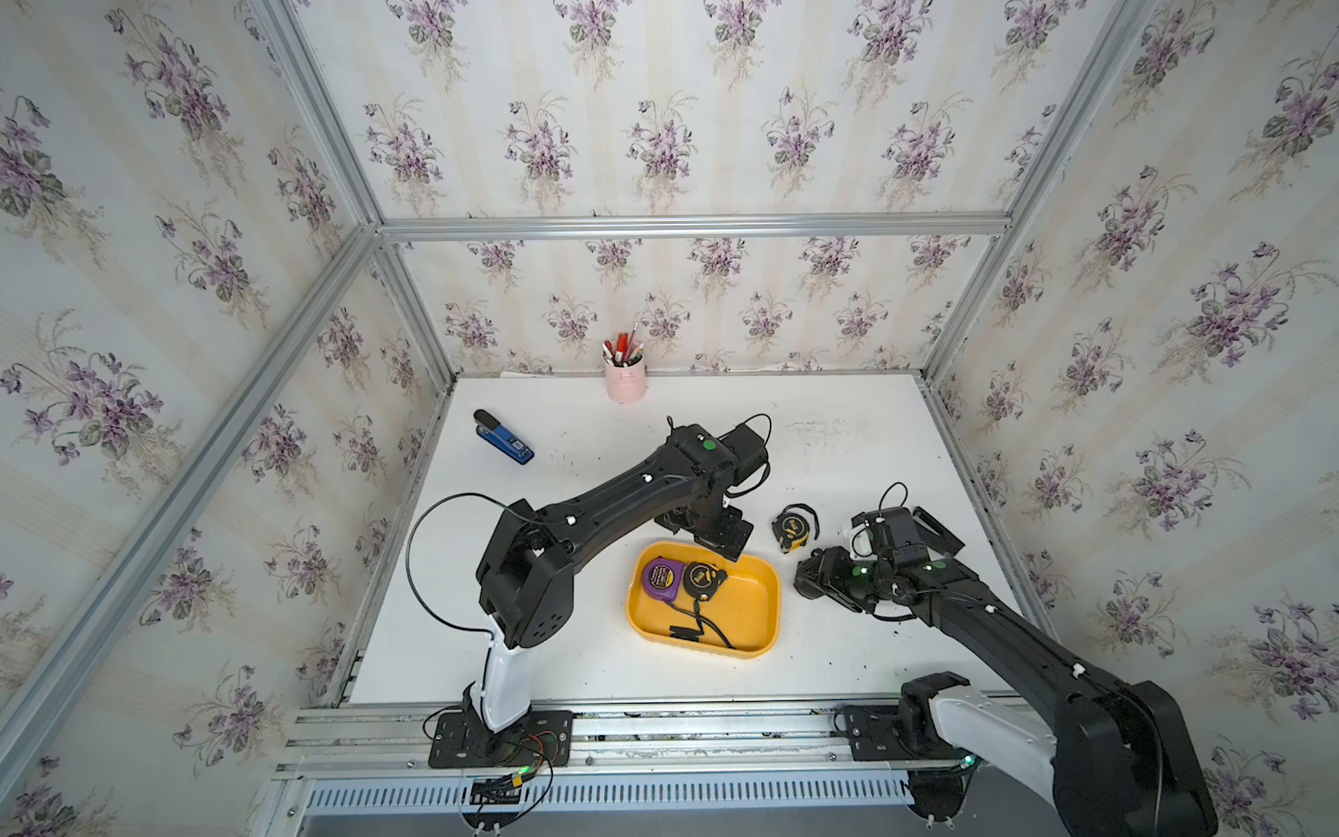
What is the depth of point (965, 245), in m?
1.03
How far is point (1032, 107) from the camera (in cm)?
84.0
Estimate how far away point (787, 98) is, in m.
0.84
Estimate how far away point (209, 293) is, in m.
0.64
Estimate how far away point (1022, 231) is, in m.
0.96
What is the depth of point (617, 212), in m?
0.97
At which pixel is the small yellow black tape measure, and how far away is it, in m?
(791, 529), 0.939 m
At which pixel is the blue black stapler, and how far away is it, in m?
(490, 430), 1.067 m
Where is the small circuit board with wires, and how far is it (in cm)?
(496, 789), 72.8 cm
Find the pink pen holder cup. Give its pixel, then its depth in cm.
(624, 385), 112.1 cm
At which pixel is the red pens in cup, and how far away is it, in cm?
(622, 353), 113.3 cm
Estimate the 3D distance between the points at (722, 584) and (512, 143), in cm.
84.1
